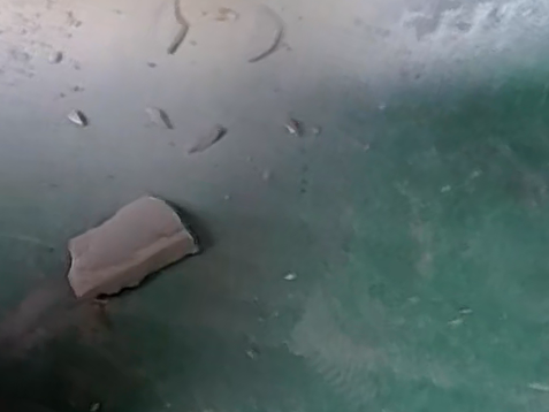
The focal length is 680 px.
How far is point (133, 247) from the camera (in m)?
0.55
